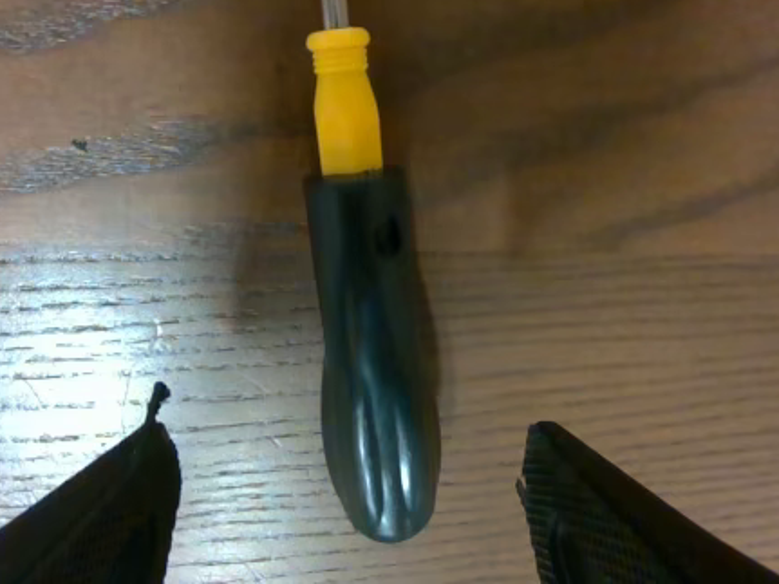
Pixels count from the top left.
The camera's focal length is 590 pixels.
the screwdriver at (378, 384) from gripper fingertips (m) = 0.018
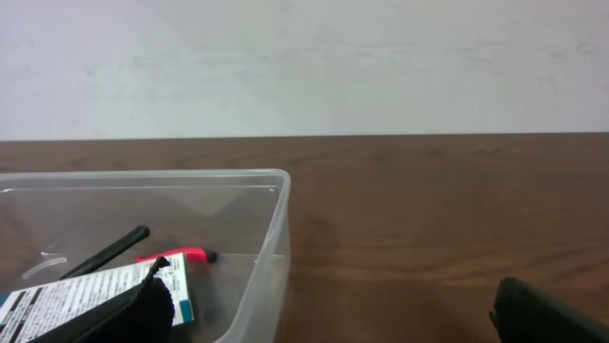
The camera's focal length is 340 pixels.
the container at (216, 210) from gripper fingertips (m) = 0.265
